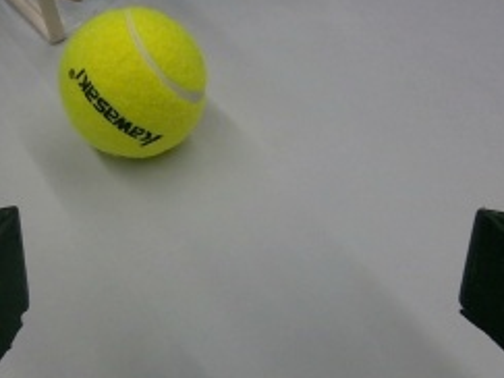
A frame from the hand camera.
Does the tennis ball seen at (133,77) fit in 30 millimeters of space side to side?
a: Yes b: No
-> b
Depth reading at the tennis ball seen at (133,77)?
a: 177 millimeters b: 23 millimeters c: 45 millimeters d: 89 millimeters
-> a
